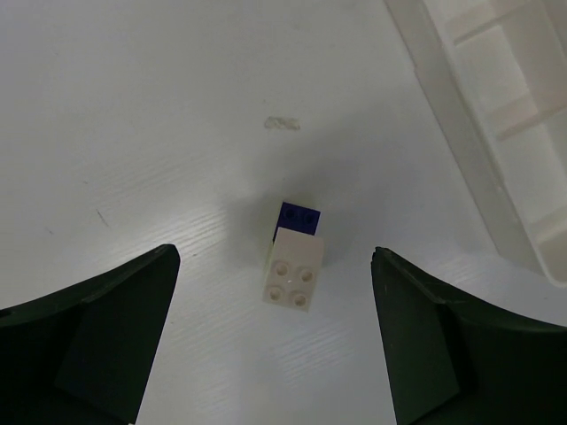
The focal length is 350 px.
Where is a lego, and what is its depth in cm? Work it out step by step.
Pixel: (296, 258)
Opposite edges: (283, 305), (303, 233)
Span in the image = sqrt((303 - 283)**2 + (305 - 233)**2) = 75 px
True span ~ 4.7 cm
Distance from the camera = focal length * true span / span in the image = 350 * 4.7 / 75 = 21.9 cm
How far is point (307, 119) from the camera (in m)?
0.299
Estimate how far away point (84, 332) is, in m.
0.082
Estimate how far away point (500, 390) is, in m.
0.060
